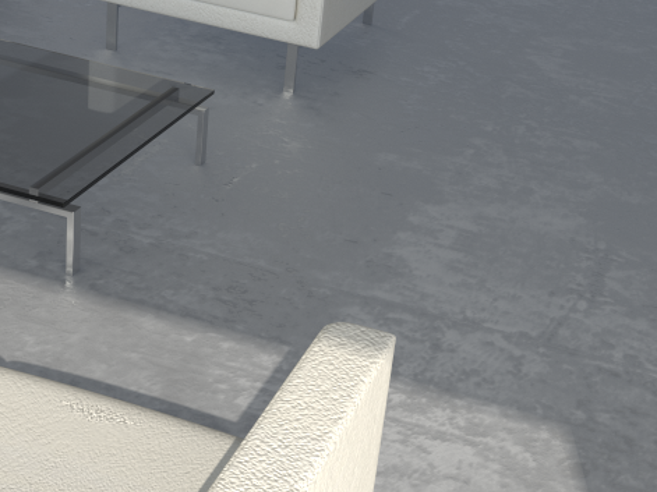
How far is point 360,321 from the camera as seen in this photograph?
8.65 ft

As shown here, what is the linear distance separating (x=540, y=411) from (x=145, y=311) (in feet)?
2.72

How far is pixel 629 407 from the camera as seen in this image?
245cm

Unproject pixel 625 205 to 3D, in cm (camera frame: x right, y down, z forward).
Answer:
(79, -11, 326)

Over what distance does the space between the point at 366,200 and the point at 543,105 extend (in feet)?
3.18

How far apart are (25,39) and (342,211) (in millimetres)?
1373

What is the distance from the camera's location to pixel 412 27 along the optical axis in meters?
4.38

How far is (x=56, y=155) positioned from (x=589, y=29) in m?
2.48

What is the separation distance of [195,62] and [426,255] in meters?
1.28

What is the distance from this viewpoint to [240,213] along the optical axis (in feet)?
9.86

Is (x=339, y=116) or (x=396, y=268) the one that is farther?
(x=339, y=116)

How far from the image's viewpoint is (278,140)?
3.40m

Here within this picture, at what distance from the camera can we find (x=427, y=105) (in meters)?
3.74

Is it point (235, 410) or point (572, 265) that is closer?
point (235, 410)

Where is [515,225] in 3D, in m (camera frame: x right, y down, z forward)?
(0.47, -0.05, 3.10)

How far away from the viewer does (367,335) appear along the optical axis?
4.93ft

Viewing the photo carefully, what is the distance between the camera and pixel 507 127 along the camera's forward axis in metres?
3.65

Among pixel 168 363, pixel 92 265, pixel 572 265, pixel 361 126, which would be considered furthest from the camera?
pixel 361 126

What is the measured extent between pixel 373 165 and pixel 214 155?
424 mm

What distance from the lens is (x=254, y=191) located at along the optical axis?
3.12m

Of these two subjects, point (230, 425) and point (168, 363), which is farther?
point (168, 363)

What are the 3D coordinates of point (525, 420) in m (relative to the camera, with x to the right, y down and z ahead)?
(0.38, 0.33, 2.39)

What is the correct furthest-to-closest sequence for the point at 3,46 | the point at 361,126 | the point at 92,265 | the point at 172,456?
the point at 361,126, the point at 3,46, the point at 92,265, the point at 172,456
